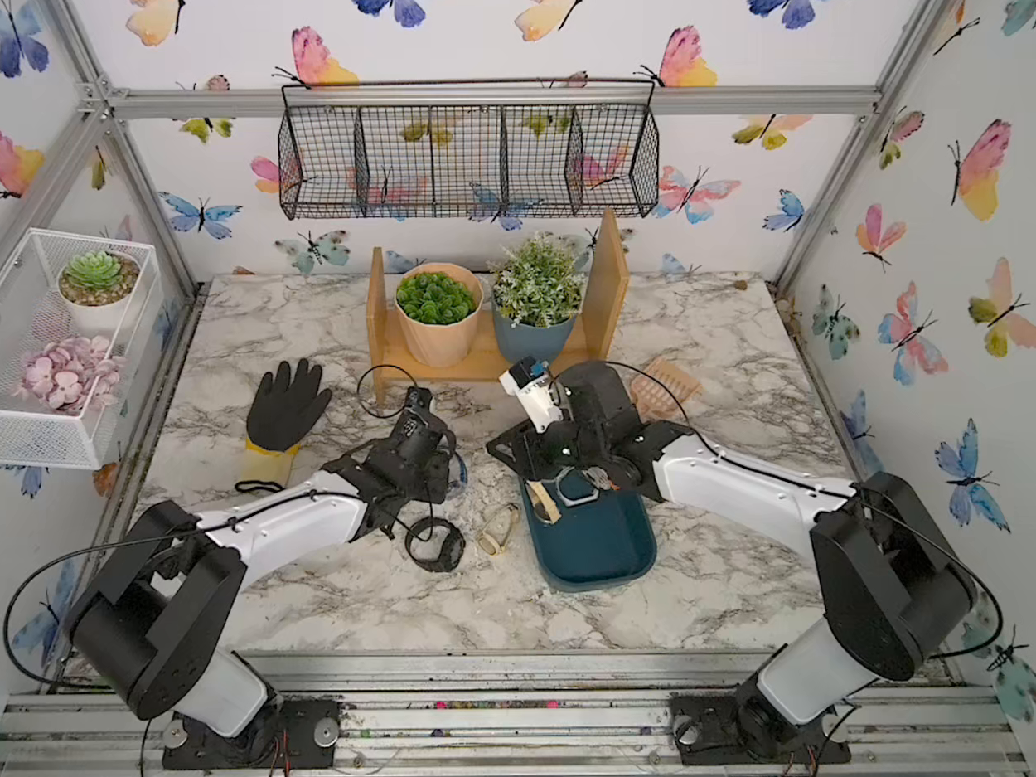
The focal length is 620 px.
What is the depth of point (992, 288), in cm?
77.6
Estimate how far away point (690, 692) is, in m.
0.790
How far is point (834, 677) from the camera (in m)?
0.551
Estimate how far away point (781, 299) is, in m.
1.244
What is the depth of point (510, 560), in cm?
88.9
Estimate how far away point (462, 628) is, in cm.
83.5
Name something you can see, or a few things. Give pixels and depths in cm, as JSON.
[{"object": "pink pot green plant", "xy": [438, 306], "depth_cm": 93.0}, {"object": "pink artificial flowers", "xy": [75, 372], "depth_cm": 63.9}, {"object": "black work glove", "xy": [284, 400], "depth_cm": 103.6}, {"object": "white pot succulent", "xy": [95, 289], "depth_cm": 72.8}, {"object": "black wire basket", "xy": [595, 149], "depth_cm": 99.6}, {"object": "blue pot flowering plant", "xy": [537, 287], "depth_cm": 90.2}]
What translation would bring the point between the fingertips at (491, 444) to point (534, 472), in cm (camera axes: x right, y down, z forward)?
4.7, 1.9, -9.9
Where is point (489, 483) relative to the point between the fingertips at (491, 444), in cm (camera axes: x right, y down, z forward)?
0.2, 7.7, 10.1
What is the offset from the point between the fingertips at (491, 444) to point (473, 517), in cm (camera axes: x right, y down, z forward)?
-2.4, 11.8, 6.2
